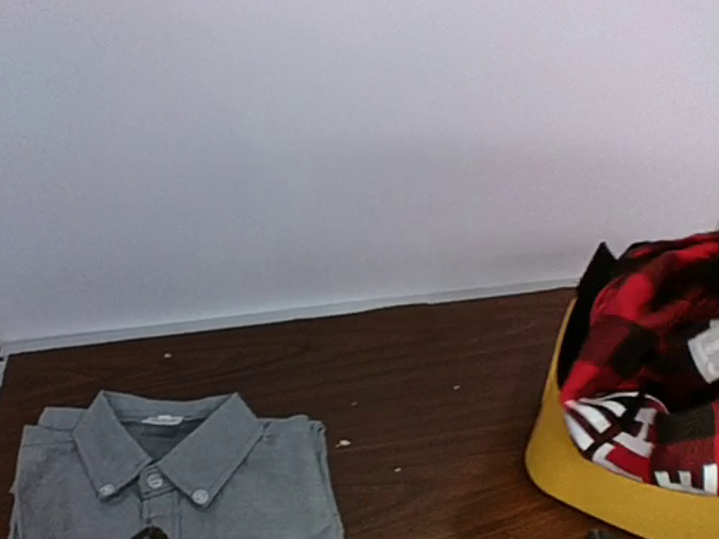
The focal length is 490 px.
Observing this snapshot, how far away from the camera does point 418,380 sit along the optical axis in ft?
1.627

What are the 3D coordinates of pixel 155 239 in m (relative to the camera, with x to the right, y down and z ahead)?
(-0.213, -0.034, 0.481)

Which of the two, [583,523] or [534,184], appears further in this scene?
[534,184]

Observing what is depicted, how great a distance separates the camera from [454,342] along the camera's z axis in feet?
1.794

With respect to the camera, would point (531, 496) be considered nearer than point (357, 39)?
Yes

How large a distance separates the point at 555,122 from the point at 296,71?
308 mm

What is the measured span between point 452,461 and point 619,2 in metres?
0.537

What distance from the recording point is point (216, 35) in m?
0.387

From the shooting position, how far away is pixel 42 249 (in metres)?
0.445

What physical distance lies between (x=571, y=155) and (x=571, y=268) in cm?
19.1

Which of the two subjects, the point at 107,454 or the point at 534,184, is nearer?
the point at 107,454

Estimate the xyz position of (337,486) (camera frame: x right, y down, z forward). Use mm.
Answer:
(-20, 185, 388)

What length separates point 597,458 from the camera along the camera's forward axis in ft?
0.994

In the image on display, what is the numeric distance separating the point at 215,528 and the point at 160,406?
0.451ft

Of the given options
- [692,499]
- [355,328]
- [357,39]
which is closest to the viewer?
[692,499]

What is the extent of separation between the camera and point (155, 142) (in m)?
0.426

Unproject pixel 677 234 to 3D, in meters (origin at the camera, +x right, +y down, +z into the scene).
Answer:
(0.547, -0.072, 0.717)

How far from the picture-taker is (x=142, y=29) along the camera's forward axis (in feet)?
1.194

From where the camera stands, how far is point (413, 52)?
0.445 meters

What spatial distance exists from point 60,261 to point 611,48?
66.8 centimetres

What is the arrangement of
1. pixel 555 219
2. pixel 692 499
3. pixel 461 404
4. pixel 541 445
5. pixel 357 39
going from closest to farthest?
1. pixel 692 499
2. pixel 541 445
3. pixel 357 39
4. pixel 461 404
5. pixel 555 219

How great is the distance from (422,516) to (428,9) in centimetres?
46.1

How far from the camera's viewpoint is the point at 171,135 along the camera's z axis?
0.427m
